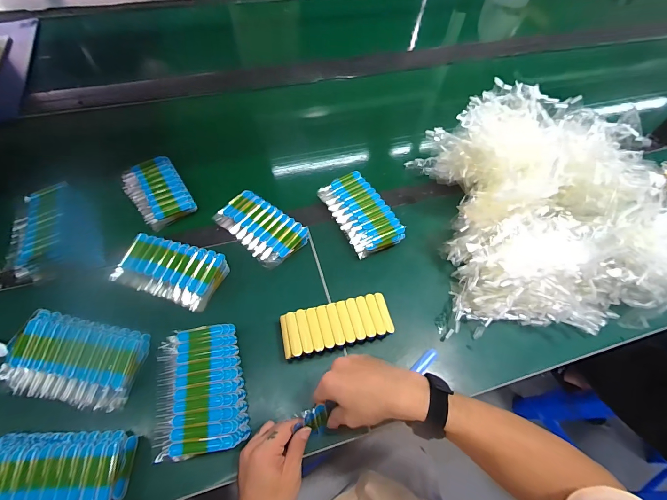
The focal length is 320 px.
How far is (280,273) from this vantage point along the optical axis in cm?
53.6

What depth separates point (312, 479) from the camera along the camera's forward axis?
618mm

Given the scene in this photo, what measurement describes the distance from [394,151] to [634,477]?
1782 millimetres

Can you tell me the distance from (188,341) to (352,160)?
2061 millimetres

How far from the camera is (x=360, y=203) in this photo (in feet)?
1.891

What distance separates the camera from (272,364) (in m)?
0.469

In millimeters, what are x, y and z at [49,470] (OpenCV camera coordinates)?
(-322, 250, 366)

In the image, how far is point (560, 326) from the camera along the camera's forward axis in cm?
52.5

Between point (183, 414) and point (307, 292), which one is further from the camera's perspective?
point (307, 292)

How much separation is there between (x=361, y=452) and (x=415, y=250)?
1.359ft

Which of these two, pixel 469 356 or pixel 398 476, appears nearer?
pixel 469 356

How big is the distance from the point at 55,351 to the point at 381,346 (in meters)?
0.444

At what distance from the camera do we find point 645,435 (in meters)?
0.721

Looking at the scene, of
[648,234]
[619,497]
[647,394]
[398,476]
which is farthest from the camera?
[647,394]

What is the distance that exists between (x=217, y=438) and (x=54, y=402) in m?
0.234

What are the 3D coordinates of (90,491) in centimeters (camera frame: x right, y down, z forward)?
(-26.9, 26.8, 35.6)

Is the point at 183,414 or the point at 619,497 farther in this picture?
the point at 183,414

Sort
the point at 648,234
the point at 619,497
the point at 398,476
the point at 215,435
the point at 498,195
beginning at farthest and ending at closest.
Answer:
1. the point at 398,476
2. the point at 648,234
3. the point at 498,195
4. the point at 215,435
5. the point at 619,497

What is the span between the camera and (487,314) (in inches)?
19.80

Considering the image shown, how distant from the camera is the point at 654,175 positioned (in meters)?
0.459

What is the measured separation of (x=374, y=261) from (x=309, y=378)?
0.224m

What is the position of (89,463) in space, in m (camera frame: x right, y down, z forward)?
(-0.278, 0.242, 0.366)

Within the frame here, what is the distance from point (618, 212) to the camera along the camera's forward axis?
0.495 m
